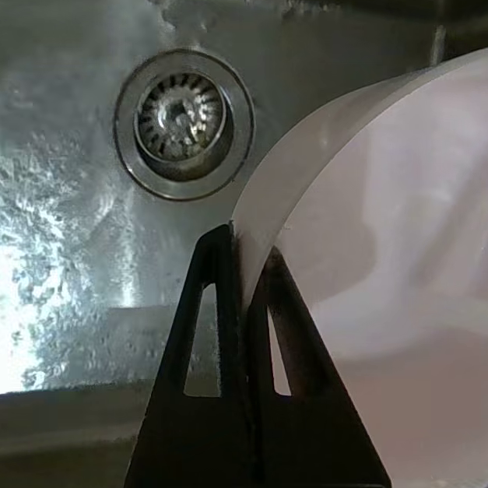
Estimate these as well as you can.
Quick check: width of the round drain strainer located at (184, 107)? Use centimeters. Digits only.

11.7

